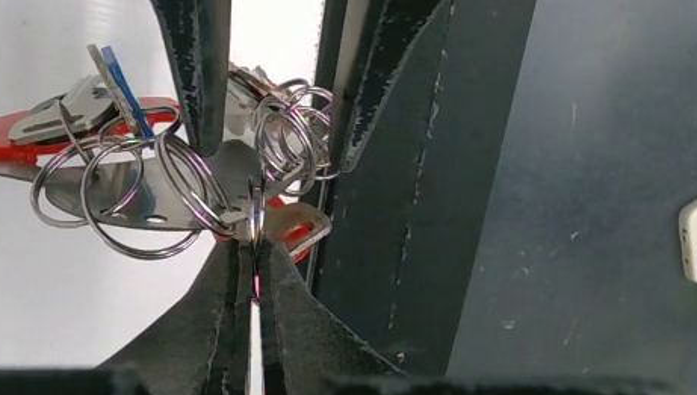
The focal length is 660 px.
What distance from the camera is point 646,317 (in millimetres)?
635

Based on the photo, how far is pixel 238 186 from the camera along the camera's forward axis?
140 mm

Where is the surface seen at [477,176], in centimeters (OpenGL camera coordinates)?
(9.1, 1.6, -49.2)

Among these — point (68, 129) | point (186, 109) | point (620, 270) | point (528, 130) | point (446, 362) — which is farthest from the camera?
point (620, 270)

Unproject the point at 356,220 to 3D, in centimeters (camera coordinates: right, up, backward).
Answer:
(0.4, -1.5, -46.1)

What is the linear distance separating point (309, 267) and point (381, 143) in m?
0.099

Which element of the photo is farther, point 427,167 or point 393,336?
point 393,336

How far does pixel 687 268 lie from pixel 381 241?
1.052 ft

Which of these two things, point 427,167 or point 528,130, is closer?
point 427,167

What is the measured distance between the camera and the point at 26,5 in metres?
0.324

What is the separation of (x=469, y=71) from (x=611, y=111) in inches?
5.58

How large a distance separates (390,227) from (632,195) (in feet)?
0.750

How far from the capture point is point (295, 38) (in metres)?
0.398

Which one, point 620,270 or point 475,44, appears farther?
point 620,270

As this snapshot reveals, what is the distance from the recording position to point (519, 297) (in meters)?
0.555

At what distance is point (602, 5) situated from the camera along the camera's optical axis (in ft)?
1.631

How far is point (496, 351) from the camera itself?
565mm

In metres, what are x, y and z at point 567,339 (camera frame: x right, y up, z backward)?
(0.187, -0.122, -0.599)

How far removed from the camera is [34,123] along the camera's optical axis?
0.148 metres

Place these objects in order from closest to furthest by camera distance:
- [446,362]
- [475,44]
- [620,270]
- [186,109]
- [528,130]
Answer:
[186,109] < [475,44] < [528,130] < [446,362] < [620,270]

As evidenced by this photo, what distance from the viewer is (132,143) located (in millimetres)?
139

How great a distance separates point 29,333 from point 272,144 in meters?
0.307

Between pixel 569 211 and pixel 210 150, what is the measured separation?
46.4 cm
